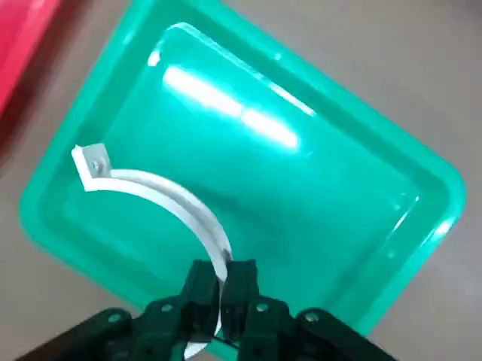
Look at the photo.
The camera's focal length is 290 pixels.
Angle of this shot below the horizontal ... 83°
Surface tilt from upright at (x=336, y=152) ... 90°
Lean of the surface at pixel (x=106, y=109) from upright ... 28°
